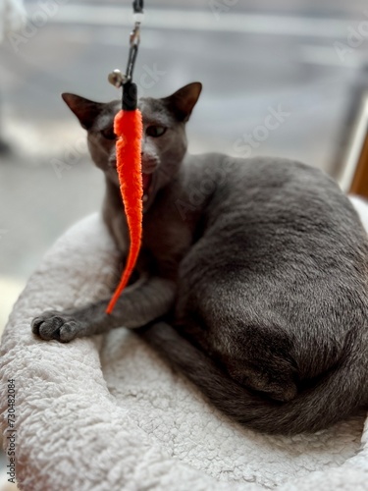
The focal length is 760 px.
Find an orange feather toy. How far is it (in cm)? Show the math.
Location: (130, 186)
Edge pixels: (110, 311), (130, 111)
Size in pixels = sqrt((130 - 110)^2 + (311 - 111)^2) = 201 px
True size ≈ 14.0 cm
Depth = focal length * true size / size in pixels = 760 * 14.0 / 201 = 52.9 cm
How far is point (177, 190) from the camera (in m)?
0.641
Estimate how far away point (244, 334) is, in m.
0.569
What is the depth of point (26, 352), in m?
0.556
